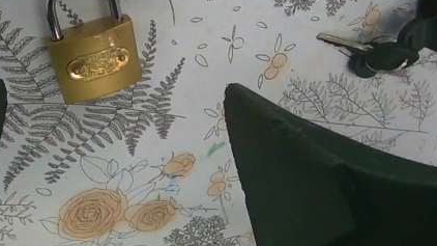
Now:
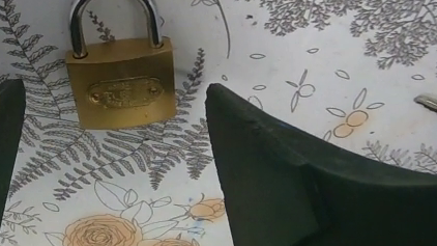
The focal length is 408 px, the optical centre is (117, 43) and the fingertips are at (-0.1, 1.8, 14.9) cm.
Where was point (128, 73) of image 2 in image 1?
[100, 47]
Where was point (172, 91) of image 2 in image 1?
[136, 59]
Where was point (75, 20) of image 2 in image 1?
[50, 9]
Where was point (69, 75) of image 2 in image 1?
[51, 57]
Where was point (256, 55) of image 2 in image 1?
[195, 19]
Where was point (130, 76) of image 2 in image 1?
[102, 49]
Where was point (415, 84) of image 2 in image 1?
[314, 24]
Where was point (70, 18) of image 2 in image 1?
[46, 7]
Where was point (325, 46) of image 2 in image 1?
[245, 3]
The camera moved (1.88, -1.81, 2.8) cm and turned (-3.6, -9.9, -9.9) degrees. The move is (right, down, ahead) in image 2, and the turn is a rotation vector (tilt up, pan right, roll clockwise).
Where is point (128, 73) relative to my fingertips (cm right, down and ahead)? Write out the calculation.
Match in image 1: (100, 47)
Lens distortion: small
With the camera's turn undone = (100, 47) rotated by (3.6, 9.9, 9.9) degrees = (172, 24)
Disparity in y = 24 - 73 = -49 px
Pixels from centre = 24 - 43 = -19 px
Depth = (focal length · move down - pixels from centre · move ahead) / disparity = (408 · (-1.81) - (-19) · 2.8) / (-49) = (-738.48 - (-53.2)) / (-49) = -685.28 / (-49) = 14.0 cm
Right of the camera = (x - centre x) · depth / focal length = (128 - 117) · 14.0 / 408 = 0.4 cm
Down from the camera = (y - centre y) · depth / focal length = (73 - 43) · 14.0 / 408 = 1.0 cm
Offset = (right, down, depth) - fingertips = (0.4, 1.0, 14.0) - (-0.1, 1.8, 14.9) = (0.5, -0.8, -0.9) cm
Is that point where the fingertips would close? maybe
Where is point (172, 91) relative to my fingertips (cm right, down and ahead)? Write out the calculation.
Match in image 1: (136, 59)
Lens distortion: small
With the camera's turn undone = (136, 59) rotated by (3.6, 9.9, 9.9) degrees = (207, 43)
Disparity in y = 43 - 91 = -48 px
Pixels from centre = 43 - 43 = 0 px
Depth = (focal length · move down - pixels from centre · move ahead) / disparity = (408 · (-1.81) - 0 · 2.8) / (-48) = (-738.48 - 0) / (-48) = -738.48 / (-48) = 15.4 cm
Right of the camera = (x - centre x) · depth / focal length = (172 - 117) · 15.4 / 408 = 2.1 cm
Down from the camera = (y - centre y) · depth / focal length = (91 - 43) · 15.4 / 408 = 1.8 cm
Offset = (right, down, depth) - fingertips = (2.1, 1.8, 15.4) - (-0.1, 1.8, 14.9) = (2.2, 0.0, 0.5) cm
Is that point where the fingertips would close? maybe
